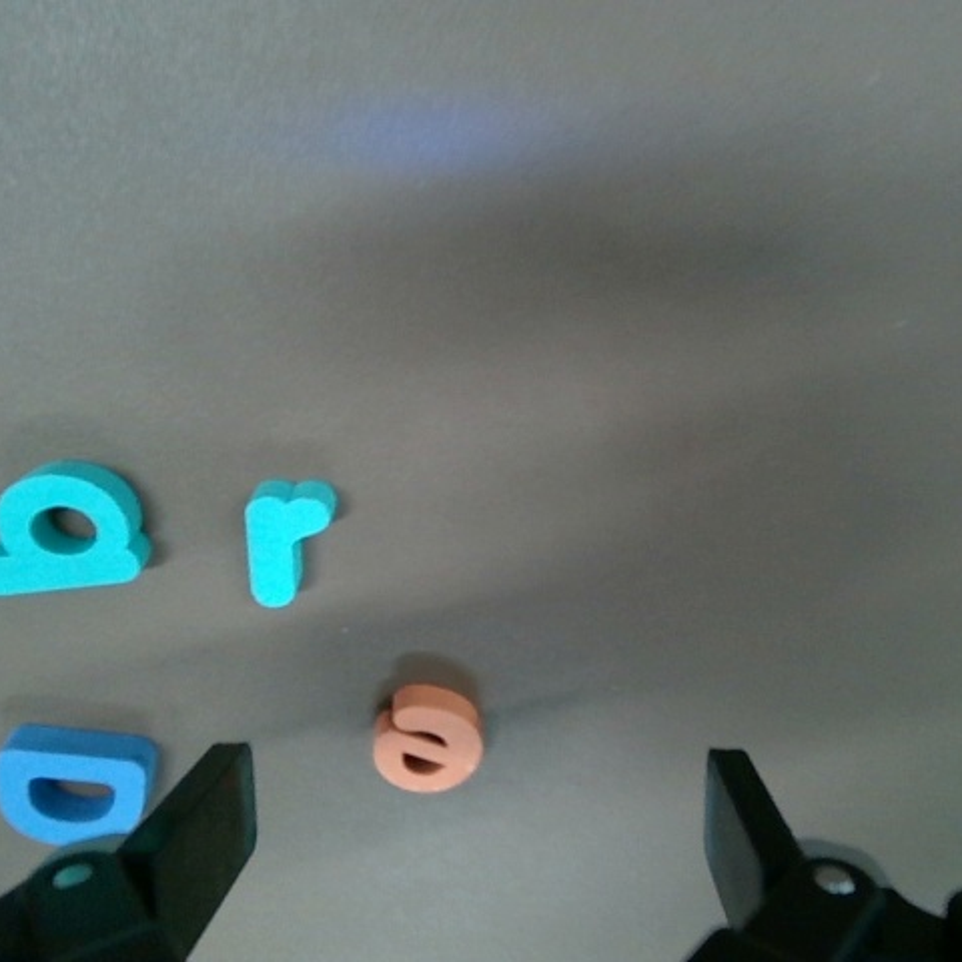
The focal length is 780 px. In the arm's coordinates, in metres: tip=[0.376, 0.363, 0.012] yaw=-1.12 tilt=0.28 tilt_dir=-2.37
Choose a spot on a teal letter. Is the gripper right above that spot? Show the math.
Teal letter: at (285, 512)
Where the gripper would land: (482, 701)
Offset right in the picture ~ -0.037 m
Offset up in the picture ~ 0.056 m
Picture right, in the arm's axes = (cos(yaw), sin(yaw)) = (cos(-1.12), sin(-1.12)) = (0.436, -0.900)
Picture up, in the arm's axes = (-sin(yaw), cos(yaw)) = (0.900, 0.436)
Move = offset right * picture right + offset up * picture up = -0.037 * (0.436, -0.900) + 0.056 * (0.900, 0.436) = (0.034, 0.058) m
New position = tip + move = (0.376, 0.363) + (0.034, 0.058) = (0.410, 0.421) m
Distance to move = sqrt(0.034**2 + 0.058**2) = 0.067 m
Lined up (within 0.02 m)? 0.067 >= 0.02, so no
